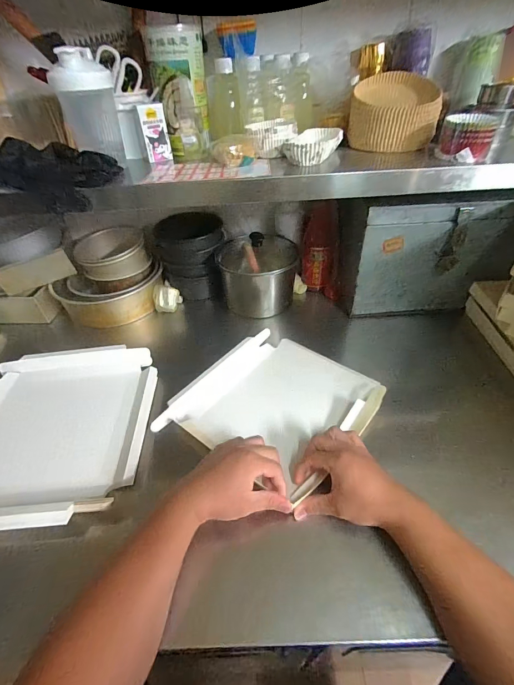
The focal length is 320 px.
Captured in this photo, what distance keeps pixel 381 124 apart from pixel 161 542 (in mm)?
701

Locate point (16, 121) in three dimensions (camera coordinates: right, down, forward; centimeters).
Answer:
(-43.0, -39.5, 58.0)

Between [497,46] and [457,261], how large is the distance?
1.227 feet

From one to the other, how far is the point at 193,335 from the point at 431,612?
0.68 m

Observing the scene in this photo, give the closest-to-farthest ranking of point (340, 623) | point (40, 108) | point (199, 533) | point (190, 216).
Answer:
point (340, 623)
point (199, 533)
point (40, 108)
point (190, 216)

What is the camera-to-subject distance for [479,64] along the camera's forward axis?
60.1 centimetres

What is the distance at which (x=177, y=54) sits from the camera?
21.44 inches

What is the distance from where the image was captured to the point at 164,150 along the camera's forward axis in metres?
0.61

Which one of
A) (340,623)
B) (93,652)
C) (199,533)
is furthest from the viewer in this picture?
(199,533)

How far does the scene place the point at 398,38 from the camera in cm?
59.1

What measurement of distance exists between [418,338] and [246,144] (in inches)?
21.40

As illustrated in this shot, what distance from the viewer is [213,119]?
25.00 inches

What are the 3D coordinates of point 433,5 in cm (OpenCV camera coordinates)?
(31.8, -60.6, 58.4)

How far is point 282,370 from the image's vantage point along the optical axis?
2.063ft

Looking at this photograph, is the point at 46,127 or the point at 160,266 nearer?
the point at 46,127

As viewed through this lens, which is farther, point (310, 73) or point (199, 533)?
point (310, 73)

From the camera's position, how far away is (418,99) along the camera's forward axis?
1.890ft

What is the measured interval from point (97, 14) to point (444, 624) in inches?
41.88

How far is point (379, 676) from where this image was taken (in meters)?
0.83

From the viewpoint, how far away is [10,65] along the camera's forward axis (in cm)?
63.0

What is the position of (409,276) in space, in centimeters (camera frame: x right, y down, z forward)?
(31.9, -13.7, 67.7)

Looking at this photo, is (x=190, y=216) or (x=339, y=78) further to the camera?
(x=190, y=216)

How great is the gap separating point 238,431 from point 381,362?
0.41m
